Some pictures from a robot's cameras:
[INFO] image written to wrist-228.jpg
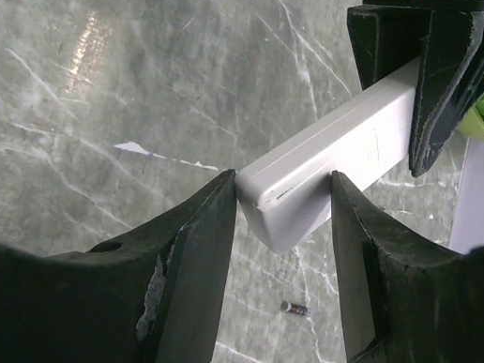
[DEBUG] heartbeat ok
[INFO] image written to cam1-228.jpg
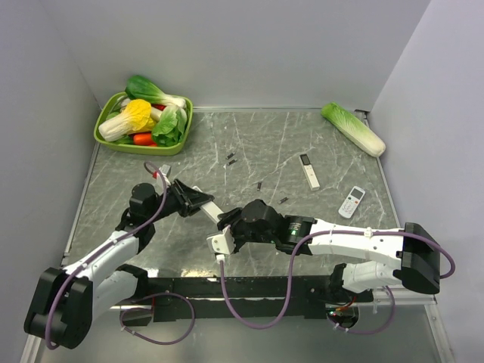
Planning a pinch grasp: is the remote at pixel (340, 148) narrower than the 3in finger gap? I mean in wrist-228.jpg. Yes
